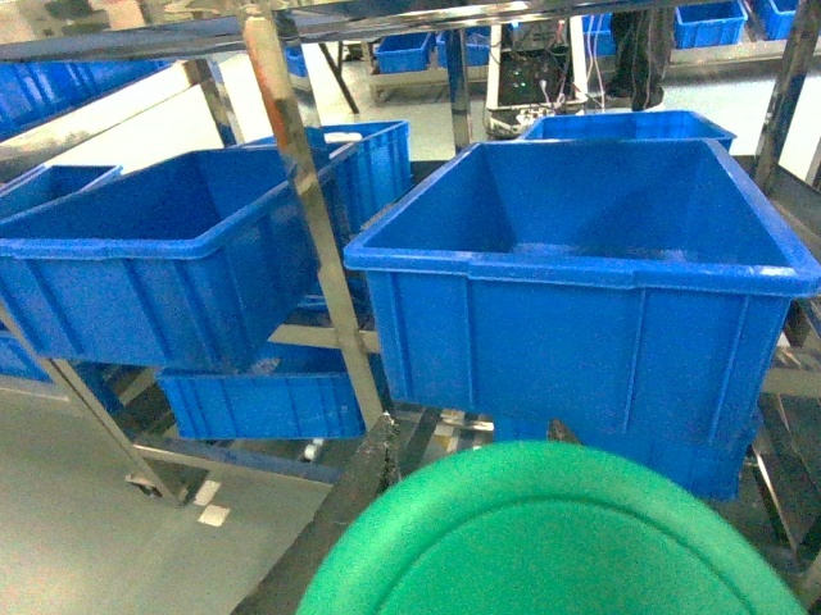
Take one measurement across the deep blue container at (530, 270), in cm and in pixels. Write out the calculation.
True size ≈ 34.2 cm
Edge pixels: (347, 247), (788, 303)
Apparent size = sqrt((788 - 347)^2 + (303 - 247)^2) = 445 px
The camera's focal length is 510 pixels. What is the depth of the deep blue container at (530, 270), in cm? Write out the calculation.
Distance from the camera = focal length * true size / apparent size = 510 * 34.2 / 445 = 39.2 cm
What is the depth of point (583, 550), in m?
0.070
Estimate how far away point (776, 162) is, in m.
1.040
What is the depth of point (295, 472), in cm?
102.0
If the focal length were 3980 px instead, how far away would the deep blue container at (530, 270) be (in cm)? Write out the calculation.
Distance from the camera = focal length * true size / apparent size = 3980 * 34.2 / 445 = 305.9 cm
